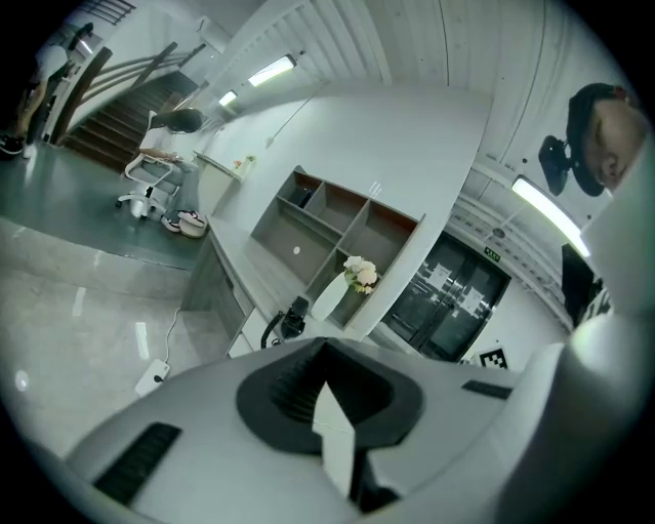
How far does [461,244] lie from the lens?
8.389 feet

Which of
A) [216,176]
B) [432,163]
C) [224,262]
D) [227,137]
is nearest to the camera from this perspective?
[224,262]

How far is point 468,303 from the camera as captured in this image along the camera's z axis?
2387 millimetres

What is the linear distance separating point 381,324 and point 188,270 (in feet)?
9.963

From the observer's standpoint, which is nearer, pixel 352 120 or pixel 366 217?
pixel 366 217

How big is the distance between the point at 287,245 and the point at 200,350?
86.7 centimetres

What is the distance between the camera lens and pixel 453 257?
2678mm

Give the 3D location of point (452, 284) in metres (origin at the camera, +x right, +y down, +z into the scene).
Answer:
(2.497, 0.449, 2.592)

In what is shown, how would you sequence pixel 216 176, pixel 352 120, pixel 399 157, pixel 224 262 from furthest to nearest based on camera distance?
1. pixel 216 176
2. pixel 352 120
3. pixel 399 157
4. pixel 224 262

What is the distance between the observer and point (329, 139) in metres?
1.061

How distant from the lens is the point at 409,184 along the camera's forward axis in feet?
2.408

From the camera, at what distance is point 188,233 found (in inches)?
44.50

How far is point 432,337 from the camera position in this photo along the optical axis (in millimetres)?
2557

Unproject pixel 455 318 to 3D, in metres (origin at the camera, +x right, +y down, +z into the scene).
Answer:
(2.527, 1.111, 2.446)

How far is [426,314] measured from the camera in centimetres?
269.5

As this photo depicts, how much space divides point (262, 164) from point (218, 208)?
787 mm

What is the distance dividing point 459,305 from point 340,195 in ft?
10.668

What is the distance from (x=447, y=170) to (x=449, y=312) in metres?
2.960

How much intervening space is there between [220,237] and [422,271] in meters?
3.373

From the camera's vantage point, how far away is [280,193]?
97.3cm

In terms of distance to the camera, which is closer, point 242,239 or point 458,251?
point 242,239

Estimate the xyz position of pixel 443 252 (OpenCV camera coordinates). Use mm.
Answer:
(2412, -195, 2792)
